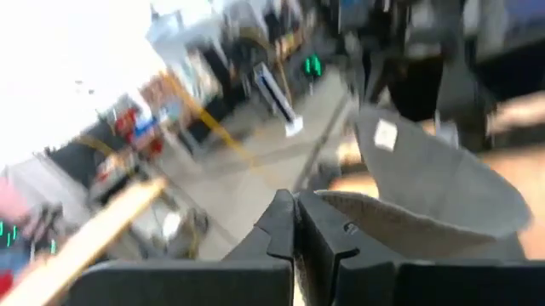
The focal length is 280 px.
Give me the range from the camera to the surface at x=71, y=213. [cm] 265.9 centimeters
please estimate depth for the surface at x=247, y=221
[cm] 264.1 centimeters
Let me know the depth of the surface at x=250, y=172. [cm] 357.5 centimeters
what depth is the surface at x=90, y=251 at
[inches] 65.2 inches
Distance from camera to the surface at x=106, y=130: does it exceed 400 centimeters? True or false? false
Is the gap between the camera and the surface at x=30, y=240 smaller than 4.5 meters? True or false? true
